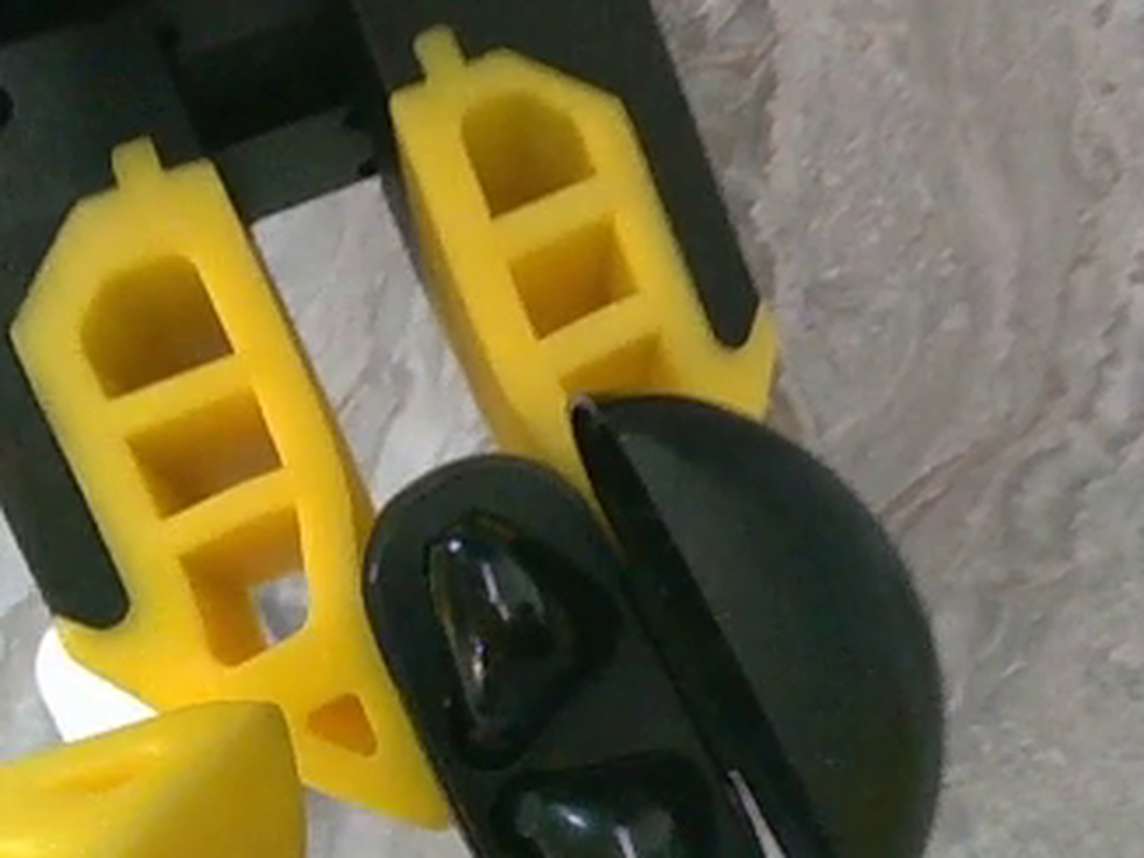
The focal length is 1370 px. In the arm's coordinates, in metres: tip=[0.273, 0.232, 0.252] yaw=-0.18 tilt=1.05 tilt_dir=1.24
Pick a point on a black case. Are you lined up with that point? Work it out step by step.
Black case: at (554, 821)
Where the gripper would land if lowered straight down: (777, 760)
Error right in the picture ≈ -0.014 m
Error up in the picture ≈ -0.003 m
Picture right, in the arm's axes = (cos(yaw), sin(yaw)) = (cos(-0.18), sin(-0.18)) = (0.984, -0.179)
Picture up, in the arm's axes = (-sin(yaw), cos(yaw)) = (0.179, 0.984)
Move = error right × picture right + error up × picture up = -0.014 × (0.984, -0.179) + (-0.003) × (0.179, 0.984) = (-0.014, 0.000) m
New position = tip + move = (0.273, 0.232) + (-0.014, 0.000) = (0.259, 0.232) m
Distance to move = √((-0.014)² + 0.000²) = 0.014 m
Lined up (within 0.02 m)? 0.014 < 0.02, so yes
